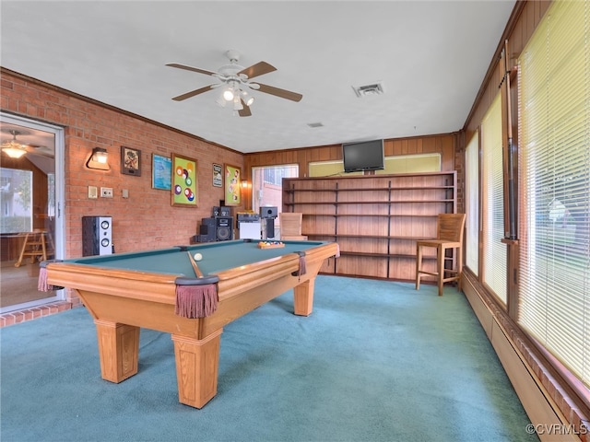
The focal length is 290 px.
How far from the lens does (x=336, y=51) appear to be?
267 cm

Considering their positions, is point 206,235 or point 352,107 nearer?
point 352,107

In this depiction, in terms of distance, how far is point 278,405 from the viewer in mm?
1676

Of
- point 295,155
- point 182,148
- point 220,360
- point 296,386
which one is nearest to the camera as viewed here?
point 296,386

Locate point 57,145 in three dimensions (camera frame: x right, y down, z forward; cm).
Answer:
(-285, -90, 354)

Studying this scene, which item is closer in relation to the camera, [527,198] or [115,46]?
[527,198]

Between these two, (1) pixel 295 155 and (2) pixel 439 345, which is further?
(1) pixel 295 155

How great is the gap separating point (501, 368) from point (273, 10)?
3.04 meters

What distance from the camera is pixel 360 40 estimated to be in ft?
8.19

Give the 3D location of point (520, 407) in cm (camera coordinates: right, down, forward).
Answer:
(128, 106, 167)

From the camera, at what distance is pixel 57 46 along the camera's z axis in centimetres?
260

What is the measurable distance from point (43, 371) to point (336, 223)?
463cm

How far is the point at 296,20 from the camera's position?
7.38 feet

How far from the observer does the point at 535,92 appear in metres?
1.83

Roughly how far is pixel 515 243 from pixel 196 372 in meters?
2.08

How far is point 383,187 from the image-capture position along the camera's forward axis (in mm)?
5387

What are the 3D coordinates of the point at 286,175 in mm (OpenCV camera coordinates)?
(-272, -1415, 9141)

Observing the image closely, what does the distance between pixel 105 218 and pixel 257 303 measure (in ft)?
9.03

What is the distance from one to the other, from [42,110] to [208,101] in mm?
1815

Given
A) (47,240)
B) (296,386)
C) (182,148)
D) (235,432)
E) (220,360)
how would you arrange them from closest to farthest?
(235,432) < (296,386) < (220,360) < (47,240) < (182,148)

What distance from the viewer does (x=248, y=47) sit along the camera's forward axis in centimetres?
261

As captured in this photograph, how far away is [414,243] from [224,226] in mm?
3605

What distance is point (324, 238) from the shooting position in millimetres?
5898
